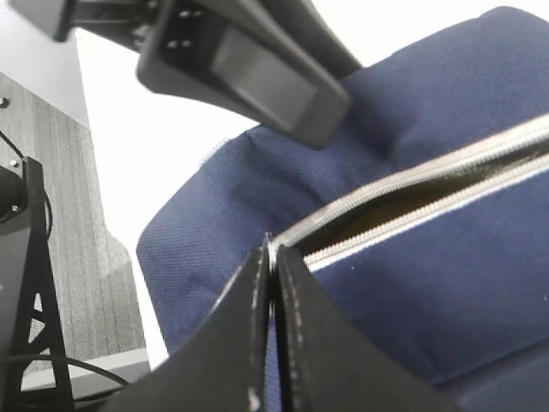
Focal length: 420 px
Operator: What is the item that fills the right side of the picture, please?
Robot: A dark blue fabric item with a zipper
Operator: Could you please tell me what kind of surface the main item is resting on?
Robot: A plain white surface
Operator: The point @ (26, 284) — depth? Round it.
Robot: 57 centimetres
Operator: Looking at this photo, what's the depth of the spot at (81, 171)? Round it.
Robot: 205 centimetres
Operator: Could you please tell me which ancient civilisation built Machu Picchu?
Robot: The Inca
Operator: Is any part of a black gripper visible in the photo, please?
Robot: Yes, parts of a black gripper are visible.
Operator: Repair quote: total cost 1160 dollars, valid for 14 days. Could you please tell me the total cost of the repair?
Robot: The total cost of the repair is 1160 dollars.
